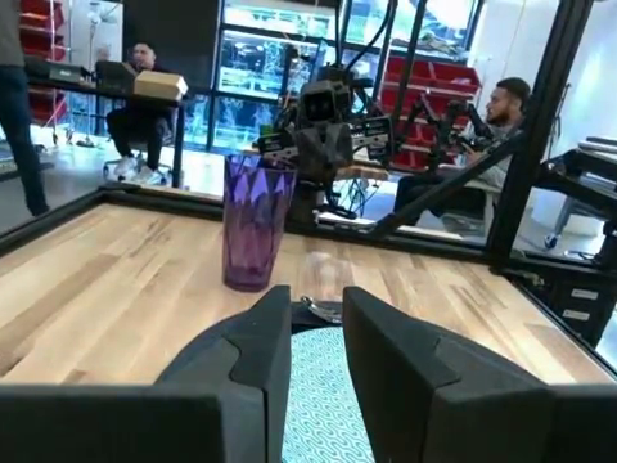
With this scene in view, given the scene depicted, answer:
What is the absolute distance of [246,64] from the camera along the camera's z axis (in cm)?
363.3

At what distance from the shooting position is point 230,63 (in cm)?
362.3

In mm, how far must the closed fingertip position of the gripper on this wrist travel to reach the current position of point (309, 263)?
542

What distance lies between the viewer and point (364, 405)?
0.322 ft

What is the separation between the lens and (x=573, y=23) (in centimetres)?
64.4

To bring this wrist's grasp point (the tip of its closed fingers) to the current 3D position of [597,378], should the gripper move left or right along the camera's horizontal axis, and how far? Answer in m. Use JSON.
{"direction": "right", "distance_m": 0.316}

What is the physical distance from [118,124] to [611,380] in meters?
3.27

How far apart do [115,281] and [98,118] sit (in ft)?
12.14

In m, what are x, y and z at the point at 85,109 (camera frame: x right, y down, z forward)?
(-1.987, -1.082, 3.588)

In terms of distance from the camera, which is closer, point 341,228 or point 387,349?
point 387,349

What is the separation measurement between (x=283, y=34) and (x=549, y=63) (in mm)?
3299

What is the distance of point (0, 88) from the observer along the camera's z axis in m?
2.00

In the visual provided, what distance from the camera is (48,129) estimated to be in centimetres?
357.3

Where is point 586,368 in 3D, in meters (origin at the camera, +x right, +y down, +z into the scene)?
(0.319, 0.158, 0.493)

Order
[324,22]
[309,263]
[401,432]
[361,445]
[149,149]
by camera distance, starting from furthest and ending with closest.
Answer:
[324,22], [149,149], [309,263], [361,445], [401,432]

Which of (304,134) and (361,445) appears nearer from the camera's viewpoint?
(361,445)

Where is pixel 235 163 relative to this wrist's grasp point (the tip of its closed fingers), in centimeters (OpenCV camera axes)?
(-9.0, -10.0, 37.9)

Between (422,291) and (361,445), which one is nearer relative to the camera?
(361,445)

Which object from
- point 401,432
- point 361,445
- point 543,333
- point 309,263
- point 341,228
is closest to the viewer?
point 401,432

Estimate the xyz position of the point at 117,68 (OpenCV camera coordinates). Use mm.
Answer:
(-1237, -1053, 2623)

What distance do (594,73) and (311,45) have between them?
239.5cm

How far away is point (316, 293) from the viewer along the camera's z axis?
22.00 inches

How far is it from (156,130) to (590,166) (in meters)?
2.85

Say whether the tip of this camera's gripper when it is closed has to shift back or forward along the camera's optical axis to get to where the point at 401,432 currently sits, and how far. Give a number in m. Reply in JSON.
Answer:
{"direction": "back", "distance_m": 0.033}

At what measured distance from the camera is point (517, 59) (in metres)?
3.64

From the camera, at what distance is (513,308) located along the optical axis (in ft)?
2.04

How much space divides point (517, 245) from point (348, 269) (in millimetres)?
349
